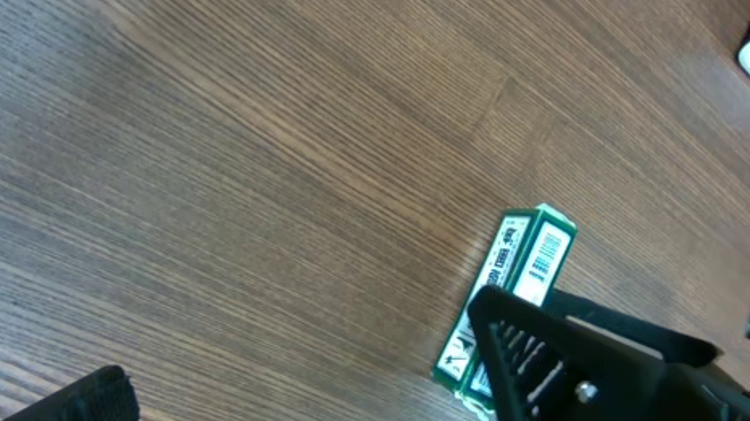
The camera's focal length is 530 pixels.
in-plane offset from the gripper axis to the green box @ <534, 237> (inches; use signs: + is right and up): [3, -2]
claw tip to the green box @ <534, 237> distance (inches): 6
